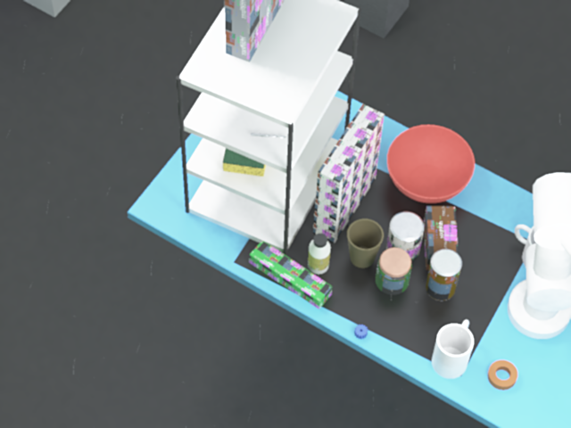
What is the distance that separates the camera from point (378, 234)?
3.35 metres

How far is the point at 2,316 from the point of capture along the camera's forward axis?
4.23 metres

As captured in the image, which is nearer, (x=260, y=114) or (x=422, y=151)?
(x=260, y=114)

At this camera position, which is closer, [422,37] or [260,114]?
[260,114]

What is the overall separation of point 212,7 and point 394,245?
1.69m

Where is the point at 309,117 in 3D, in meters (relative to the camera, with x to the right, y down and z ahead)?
(0.049, -0.201, 3.177)

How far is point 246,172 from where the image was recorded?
3289mm

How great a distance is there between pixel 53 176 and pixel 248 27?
1659 mm

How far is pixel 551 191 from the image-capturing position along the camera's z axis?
295.5 cm

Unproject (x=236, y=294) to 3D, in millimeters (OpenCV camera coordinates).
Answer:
(-136, 226, 4281)

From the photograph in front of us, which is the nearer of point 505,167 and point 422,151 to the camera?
point 422,151

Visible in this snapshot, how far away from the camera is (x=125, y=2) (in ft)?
15.75

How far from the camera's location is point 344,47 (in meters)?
4.73

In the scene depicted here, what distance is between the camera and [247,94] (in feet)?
9.85

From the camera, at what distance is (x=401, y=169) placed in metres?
3.51

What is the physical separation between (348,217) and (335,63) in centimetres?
37.8

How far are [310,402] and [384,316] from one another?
0.85m
